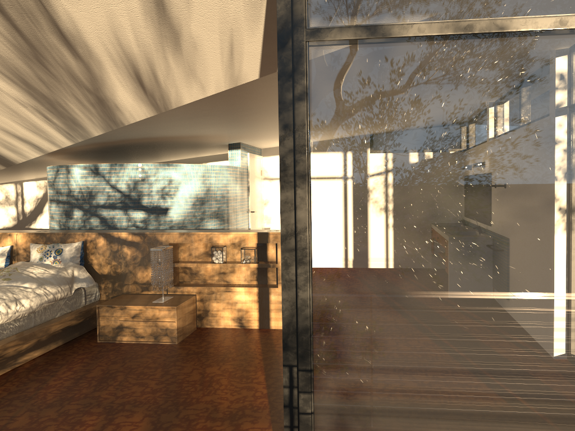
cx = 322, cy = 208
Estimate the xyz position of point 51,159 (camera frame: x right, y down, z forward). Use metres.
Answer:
(-3.72, -0.67, 6.83)

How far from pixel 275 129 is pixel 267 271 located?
2198 mm

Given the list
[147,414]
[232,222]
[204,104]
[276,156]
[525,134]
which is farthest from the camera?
[276,156]

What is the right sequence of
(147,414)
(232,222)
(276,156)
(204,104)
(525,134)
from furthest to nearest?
(276,156) > (232,222) > (204,104) > (147,414) > (525,134)

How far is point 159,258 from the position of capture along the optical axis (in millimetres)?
4794

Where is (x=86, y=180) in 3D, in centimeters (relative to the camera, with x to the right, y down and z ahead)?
(-285, -33, 600)

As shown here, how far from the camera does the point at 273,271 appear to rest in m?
5.18

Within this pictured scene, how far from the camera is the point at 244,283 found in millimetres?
5225

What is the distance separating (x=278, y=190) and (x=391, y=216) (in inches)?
272

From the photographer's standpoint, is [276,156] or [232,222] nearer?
[232,222]

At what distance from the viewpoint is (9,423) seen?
302cm

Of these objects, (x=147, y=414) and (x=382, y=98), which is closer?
(x=382, y=98)

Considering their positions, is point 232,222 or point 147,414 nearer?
point 147,414

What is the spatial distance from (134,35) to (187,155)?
5565mm

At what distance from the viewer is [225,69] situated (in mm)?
3531

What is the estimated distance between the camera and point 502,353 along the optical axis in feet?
6.20

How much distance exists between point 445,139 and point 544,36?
513 millimetres

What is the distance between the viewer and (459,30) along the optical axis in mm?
1850

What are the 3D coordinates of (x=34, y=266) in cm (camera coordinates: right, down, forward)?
(-269, 55, 465)

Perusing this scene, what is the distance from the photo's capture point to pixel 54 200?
6.31 meters

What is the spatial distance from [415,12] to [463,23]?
7.2 inches

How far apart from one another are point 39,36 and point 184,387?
249cm

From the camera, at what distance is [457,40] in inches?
73.2
